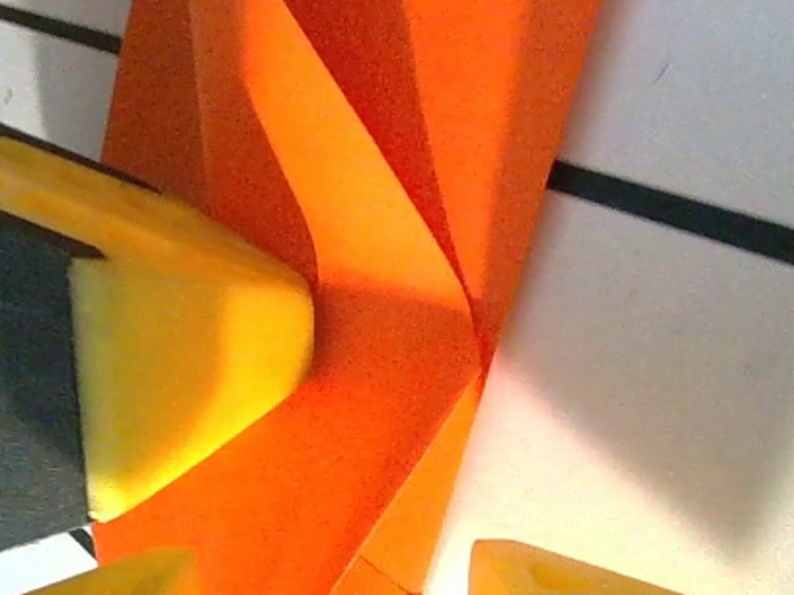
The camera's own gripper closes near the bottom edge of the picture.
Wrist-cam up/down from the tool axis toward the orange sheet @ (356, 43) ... Up
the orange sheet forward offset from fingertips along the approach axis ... 5.2 cm
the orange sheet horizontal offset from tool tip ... 0.4 cm right
